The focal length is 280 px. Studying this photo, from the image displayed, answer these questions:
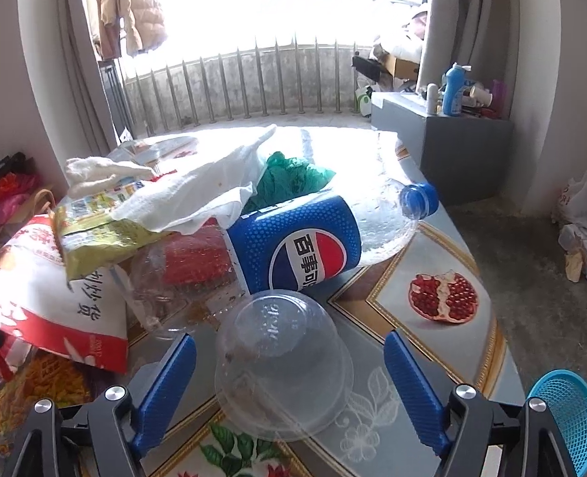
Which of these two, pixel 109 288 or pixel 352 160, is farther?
pixel 352 160

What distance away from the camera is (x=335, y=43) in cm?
179.4

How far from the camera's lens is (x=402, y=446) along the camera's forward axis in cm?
11.4

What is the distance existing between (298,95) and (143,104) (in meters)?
1.376

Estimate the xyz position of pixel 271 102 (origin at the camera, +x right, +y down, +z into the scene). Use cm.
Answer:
(-17.3, -112.4, 214.0)

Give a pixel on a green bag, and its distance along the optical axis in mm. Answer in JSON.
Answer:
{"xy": [290, 175], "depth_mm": 256}

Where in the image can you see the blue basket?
(571, 413)

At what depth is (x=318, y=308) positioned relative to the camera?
13.1 cm

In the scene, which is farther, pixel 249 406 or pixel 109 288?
pixel 109 288

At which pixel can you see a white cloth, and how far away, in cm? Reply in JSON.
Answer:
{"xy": [198, 189], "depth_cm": 17.2}

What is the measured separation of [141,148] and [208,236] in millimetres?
490

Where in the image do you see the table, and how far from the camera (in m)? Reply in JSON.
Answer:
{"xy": [451, 341], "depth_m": 0.161}

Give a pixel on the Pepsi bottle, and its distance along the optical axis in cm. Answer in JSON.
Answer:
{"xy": [314, 245], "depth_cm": 16.7}

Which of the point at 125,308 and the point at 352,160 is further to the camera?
the point at 352,160

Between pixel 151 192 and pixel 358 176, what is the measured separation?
240mm

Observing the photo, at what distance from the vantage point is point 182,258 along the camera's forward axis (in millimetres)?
161

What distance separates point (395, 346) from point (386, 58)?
1730 mm

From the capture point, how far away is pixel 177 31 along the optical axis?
1673 mm

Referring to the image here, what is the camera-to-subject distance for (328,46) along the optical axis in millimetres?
1811

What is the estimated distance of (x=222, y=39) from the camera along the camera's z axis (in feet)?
5.800

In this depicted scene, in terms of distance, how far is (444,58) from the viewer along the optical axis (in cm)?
95.4

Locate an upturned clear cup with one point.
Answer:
[282,364]

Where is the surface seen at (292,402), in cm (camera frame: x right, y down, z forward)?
(0.0, 9.4, 14.3)
